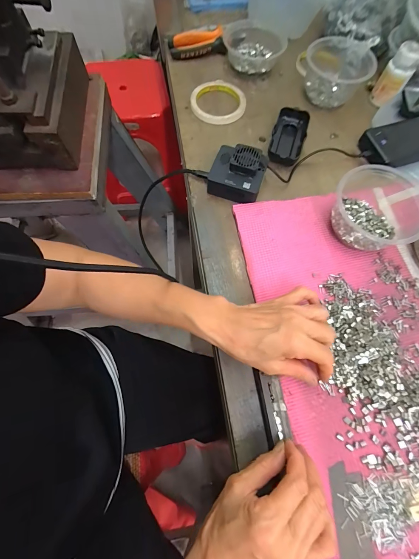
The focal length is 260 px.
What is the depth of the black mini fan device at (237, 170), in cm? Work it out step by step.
Endpoints: (245, 144), (227, 200)
True span ≈ 8.7 cm
Span in the image = √((245 − 227)² + (200 − 144)²) = 59 px
Distance = focal length × true span ÷ span in the image = 260 × 8.7 ÷ 59 = 38.3 cm
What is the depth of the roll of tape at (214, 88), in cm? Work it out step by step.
Endpoints: (190, 102), (246, 102)
True span ≈ 10.2 cm
Span in the image = 246 − 190 = 56 px
Distance = focal length × true span ÷ span in the image = 260 × 10.2 ÷ 56 = 47.4 cm
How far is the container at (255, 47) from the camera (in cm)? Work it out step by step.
Endpoints: (223, 42), (287, 42)
True span ≈ 12.3 cm
Span in the image = 287 − 223 = 64 px
Distance = focal length × true span ÷ span in the image = 260 × 12.3 ÷ 64 = 50.0 cm
